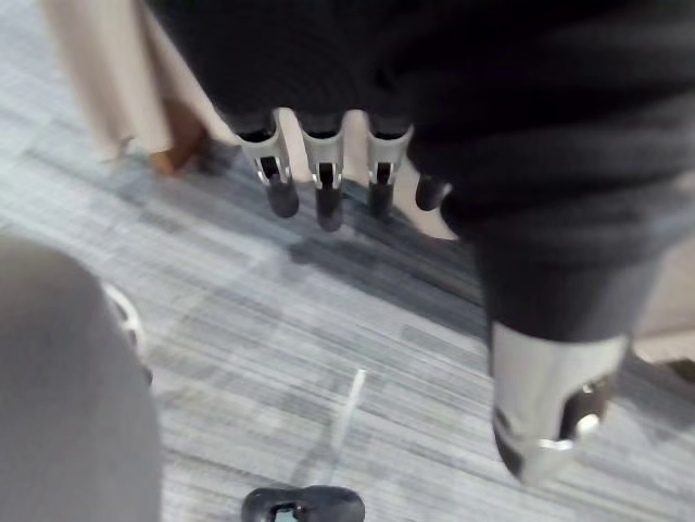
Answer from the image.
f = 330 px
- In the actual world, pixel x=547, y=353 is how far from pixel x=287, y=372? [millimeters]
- About 542 mm
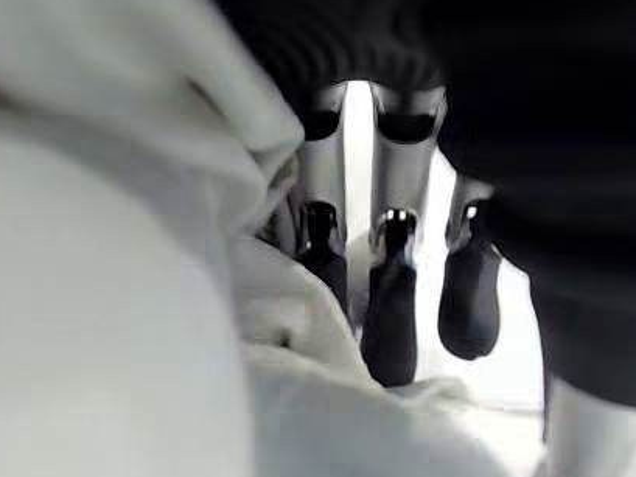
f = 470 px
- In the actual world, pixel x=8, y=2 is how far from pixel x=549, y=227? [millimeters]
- About 82 mm
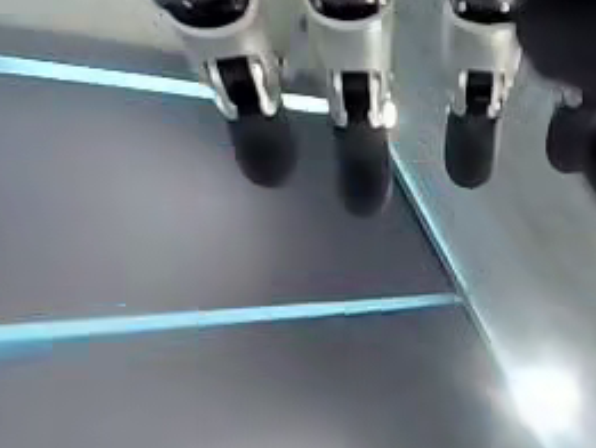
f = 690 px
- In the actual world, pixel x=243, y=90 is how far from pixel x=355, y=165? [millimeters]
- About 48 mm
